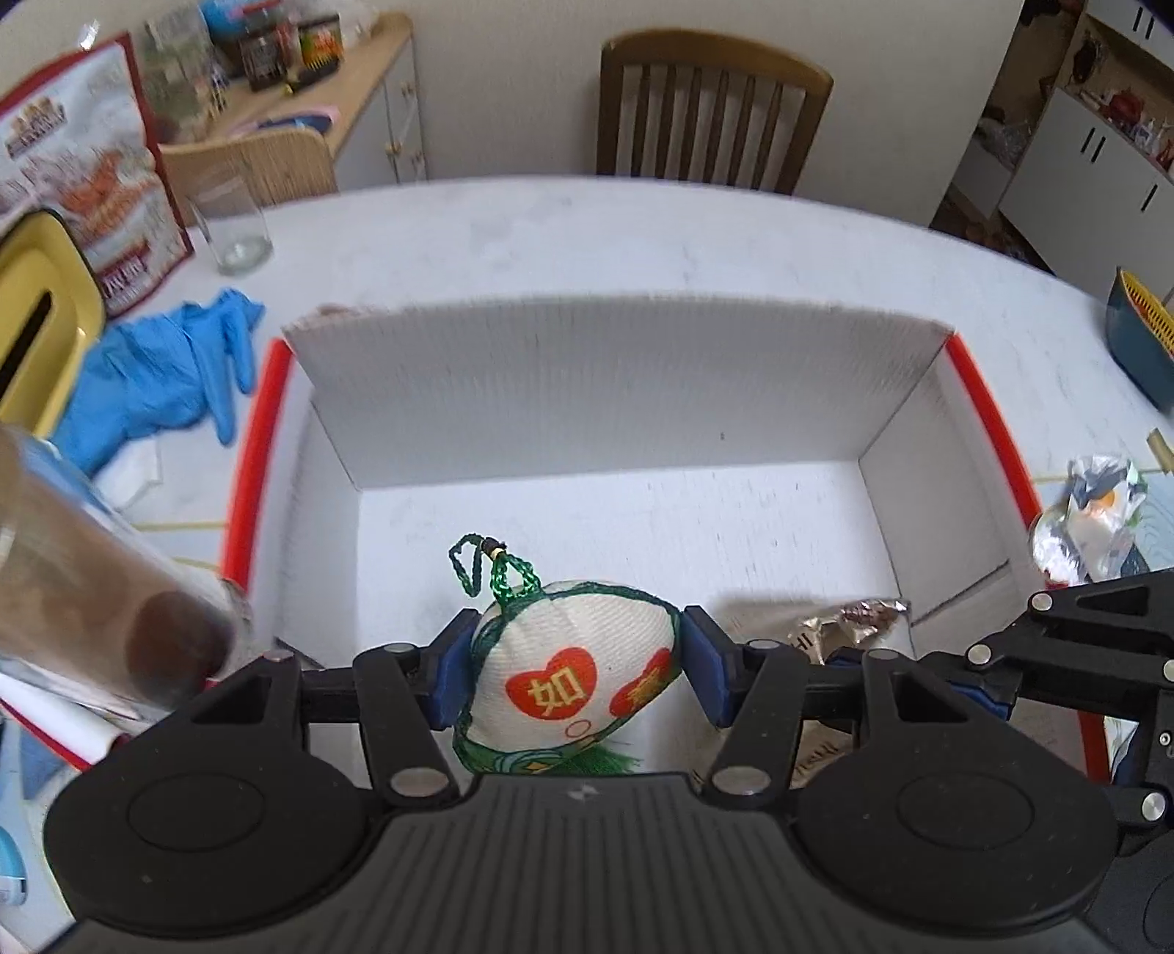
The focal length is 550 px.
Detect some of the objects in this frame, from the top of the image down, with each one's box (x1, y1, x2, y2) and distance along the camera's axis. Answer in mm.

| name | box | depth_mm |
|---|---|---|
| wooden chair | [597, 29, 833, 194] | 728 |
| white cabinet | [335, 41, 426, 192] | 598 |
| wooden chair | [160, 128, 339, 226] | 372 |
| clear drinking glass | [189, 166, 273, 275] | 306 |
| blue rubber glove | [51, 290, 264, 476] | 249 |
| white cardboard box | [224, 298, 1042, 771] | 282 |

